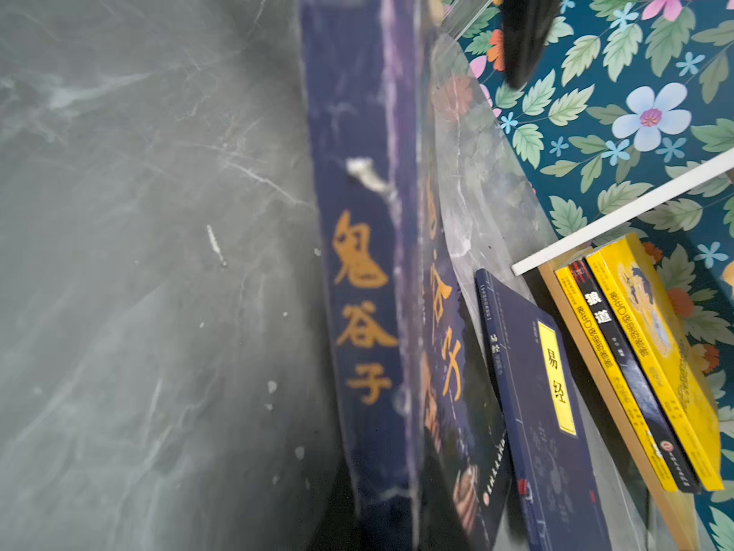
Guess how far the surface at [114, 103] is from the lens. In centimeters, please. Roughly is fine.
13 cm

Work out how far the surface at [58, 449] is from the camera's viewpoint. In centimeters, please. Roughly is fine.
9 cm

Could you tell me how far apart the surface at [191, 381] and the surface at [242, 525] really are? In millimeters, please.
49 mm

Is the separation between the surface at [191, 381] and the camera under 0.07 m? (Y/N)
N

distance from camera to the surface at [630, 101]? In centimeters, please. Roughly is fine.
45 cm

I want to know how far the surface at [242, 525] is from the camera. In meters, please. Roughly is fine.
0.11 m

